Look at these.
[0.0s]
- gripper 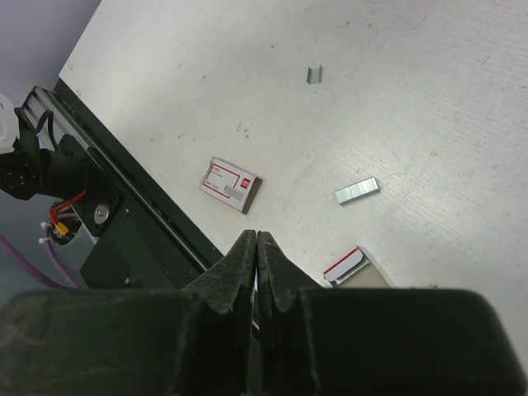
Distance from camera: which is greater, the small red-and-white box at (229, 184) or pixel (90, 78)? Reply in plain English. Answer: Looks like pixel (90, 78).
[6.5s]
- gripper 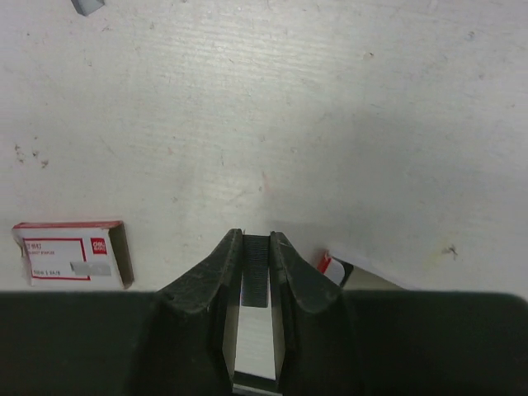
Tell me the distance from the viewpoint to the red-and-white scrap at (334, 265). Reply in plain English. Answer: The camera is 16.5 cm from the red-and-white scrap at (334, 265).
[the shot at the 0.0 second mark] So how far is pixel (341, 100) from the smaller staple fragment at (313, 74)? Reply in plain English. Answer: Straight line: 4.4 cm.
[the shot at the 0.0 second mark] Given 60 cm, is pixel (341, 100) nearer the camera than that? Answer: Yes.
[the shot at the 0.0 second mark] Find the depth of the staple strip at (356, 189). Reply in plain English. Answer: I'd say 28.2 cm.
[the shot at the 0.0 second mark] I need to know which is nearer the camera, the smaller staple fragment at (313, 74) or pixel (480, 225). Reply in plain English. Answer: I'd say pixel (480, 225).
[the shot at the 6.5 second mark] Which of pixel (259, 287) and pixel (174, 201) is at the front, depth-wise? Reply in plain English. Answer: Going with pixel (259, 287).
